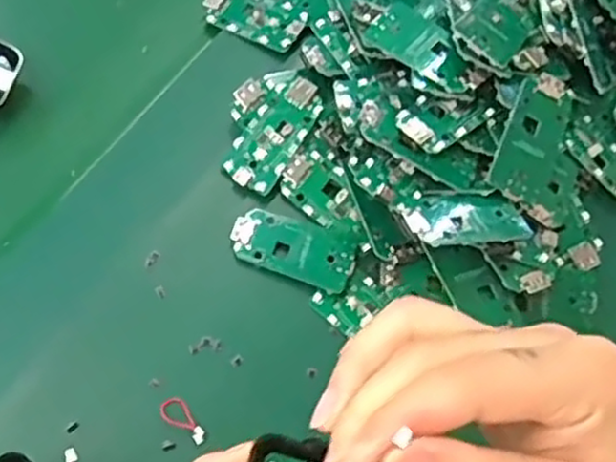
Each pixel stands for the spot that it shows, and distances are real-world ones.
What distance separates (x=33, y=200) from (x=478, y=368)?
0.268 metres

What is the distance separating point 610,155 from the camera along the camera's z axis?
405 mm

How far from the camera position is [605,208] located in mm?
396

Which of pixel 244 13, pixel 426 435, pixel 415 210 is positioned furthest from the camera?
pixel 244 13

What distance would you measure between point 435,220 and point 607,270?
0.355ft

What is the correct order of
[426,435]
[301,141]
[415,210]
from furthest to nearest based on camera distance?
[301,141] → [415,210] → [426,435]

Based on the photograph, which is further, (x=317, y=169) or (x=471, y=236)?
(x=317, y=169)

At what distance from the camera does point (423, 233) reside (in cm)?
33.0

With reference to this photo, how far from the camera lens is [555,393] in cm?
21.1

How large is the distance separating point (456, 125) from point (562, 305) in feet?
0.348

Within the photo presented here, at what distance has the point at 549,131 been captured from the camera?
37.0cm

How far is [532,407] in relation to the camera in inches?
8.22

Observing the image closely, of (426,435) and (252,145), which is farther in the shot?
(252,145)

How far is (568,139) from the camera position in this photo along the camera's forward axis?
396 millimetres

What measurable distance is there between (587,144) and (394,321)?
8.38 inches

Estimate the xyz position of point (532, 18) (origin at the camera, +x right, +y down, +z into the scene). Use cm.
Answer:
(11.9, -11.3, 39.2)

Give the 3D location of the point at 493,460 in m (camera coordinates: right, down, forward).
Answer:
(0.053, 0.066, 0.206)

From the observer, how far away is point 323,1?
0.422m

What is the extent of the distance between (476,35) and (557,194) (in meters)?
0.094

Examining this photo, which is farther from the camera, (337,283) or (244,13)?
(244,13)

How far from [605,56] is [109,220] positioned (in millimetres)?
298

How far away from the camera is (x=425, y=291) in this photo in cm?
35.9

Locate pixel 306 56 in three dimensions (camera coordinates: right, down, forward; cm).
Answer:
(-0.2, -9.6, 39.2)
